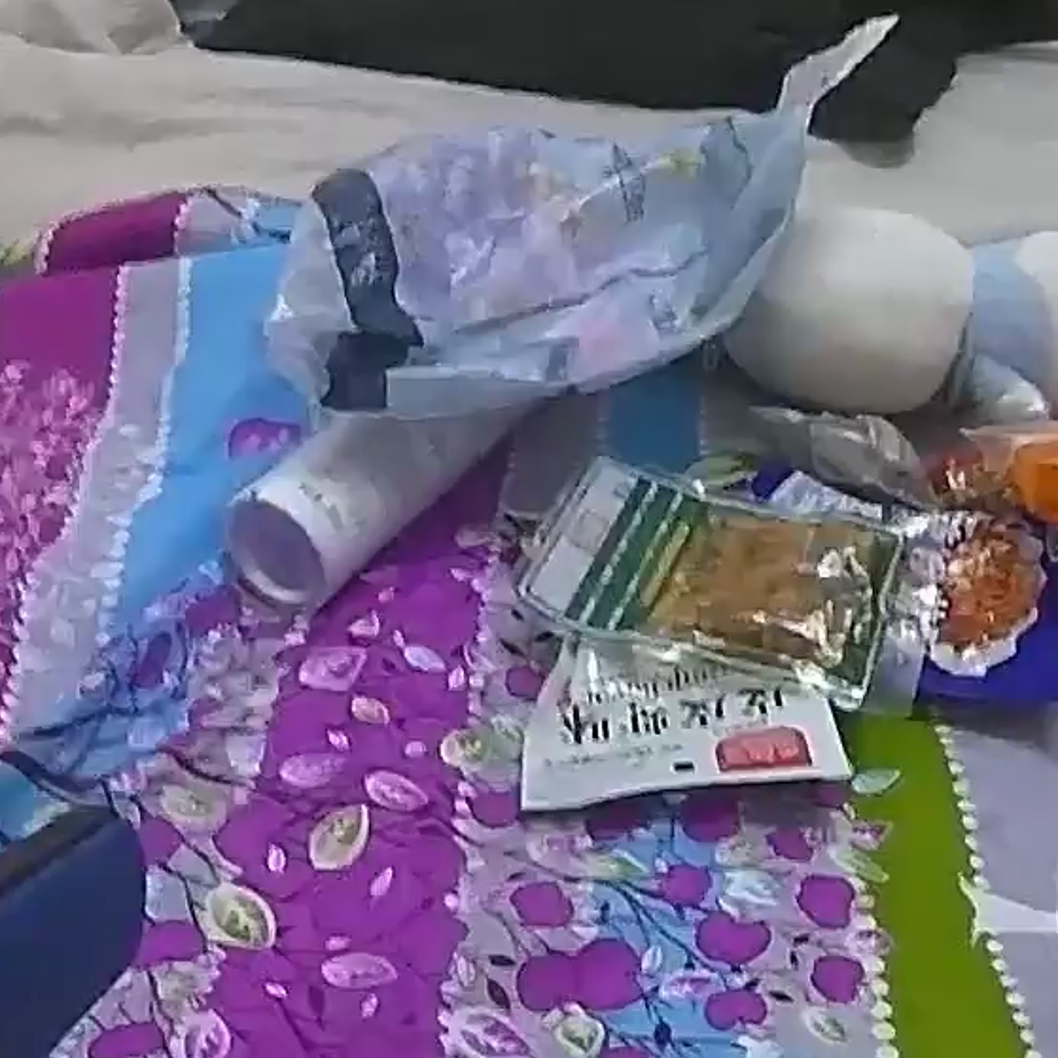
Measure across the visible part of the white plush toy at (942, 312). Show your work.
True span: about 8.6 cm
Edges: (937, 401), (947, 233)
Span in pixels = sqrt((947 - 937)^2 + (401 - 233)^2) = 168 px
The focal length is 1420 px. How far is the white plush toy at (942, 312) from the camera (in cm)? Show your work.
Distance = focal length * true span / span in pixels = 1420 * 8.6 / 168 = 72.7 cm
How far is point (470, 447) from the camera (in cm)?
66.2
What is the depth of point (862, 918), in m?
0.456
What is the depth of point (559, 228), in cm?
65.8
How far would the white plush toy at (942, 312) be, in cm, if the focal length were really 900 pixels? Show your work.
Distance = focal length * true span / span in pixels = 900 * 8.6 / 168 = 46.1 cm
